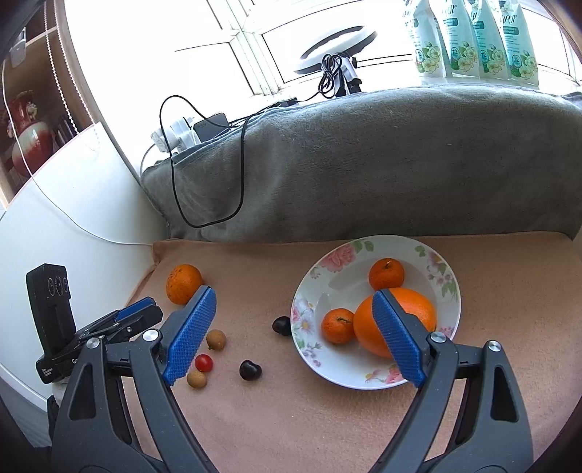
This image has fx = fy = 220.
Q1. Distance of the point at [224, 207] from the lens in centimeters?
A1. 34.9 cm

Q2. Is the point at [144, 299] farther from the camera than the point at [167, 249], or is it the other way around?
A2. The point at [167, 249]

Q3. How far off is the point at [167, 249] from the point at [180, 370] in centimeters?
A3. 48.9 cm

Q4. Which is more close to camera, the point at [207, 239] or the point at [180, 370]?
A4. The point at [180, 370]

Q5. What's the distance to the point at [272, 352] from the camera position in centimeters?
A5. 23.6 cm

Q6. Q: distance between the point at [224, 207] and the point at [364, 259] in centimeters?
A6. 22.7 cm

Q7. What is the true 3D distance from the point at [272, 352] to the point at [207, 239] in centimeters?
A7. 28.8 cm

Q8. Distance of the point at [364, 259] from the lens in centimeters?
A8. 26.3 cm

